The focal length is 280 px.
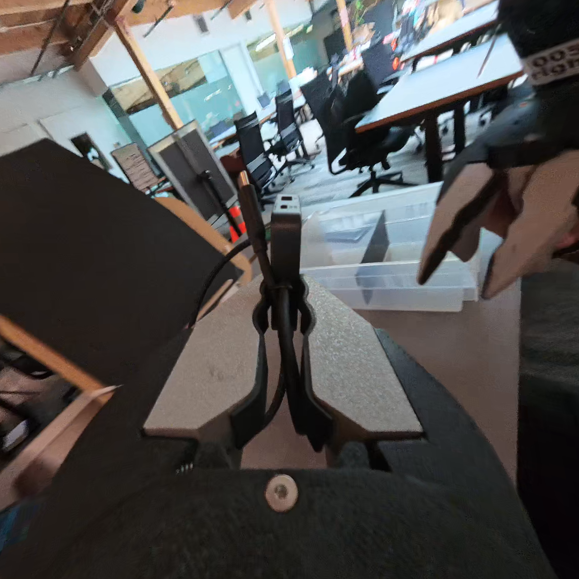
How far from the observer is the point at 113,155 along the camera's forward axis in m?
2.192

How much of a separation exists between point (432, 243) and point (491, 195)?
54mm

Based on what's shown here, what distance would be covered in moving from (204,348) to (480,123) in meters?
3.742

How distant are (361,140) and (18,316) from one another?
2.198 metres

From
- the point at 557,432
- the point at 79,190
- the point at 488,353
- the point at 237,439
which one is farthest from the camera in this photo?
the point at 79,190

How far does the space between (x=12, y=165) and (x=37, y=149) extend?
0.184 ft

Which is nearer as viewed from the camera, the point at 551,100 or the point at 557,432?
the point at 551,100

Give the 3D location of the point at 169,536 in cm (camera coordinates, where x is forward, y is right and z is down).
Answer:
(4.2, -2.0, 4.0)

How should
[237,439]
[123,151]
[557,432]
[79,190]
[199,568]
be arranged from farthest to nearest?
[123,151] → [79,190] → [557,432] → [237,439] → [199,568]

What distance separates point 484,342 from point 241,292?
1.168 feet

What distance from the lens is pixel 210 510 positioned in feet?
0.149

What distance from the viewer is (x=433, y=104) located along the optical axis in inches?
55.90

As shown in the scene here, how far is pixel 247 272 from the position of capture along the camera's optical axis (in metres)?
0.548

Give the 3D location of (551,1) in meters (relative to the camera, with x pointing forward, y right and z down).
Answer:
(0.154, 0.137, -0.150)

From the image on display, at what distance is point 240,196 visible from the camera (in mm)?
121

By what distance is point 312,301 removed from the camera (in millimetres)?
108

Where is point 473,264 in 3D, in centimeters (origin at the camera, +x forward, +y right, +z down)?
(33.9, 22.3, -2.8)

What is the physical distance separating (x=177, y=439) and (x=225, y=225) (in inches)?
115.24

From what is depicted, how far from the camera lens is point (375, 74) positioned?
2788mm

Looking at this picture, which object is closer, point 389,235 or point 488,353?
point 488,353

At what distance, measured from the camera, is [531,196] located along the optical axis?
17.3 centimetres

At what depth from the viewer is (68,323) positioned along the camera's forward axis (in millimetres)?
368

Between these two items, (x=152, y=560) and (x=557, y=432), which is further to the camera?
(x=557, y=432)
